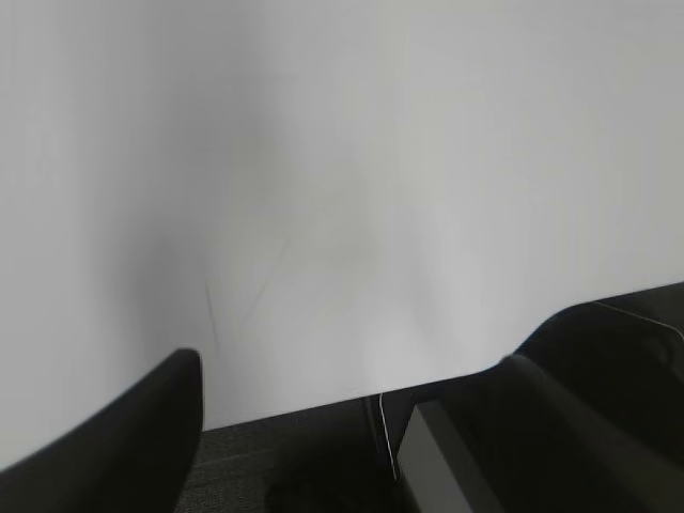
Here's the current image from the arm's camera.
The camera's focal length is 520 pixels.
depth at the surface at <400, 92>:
10.6in
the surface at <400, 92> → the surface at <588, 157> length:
4.0in
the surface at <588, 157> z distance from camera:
10.6in
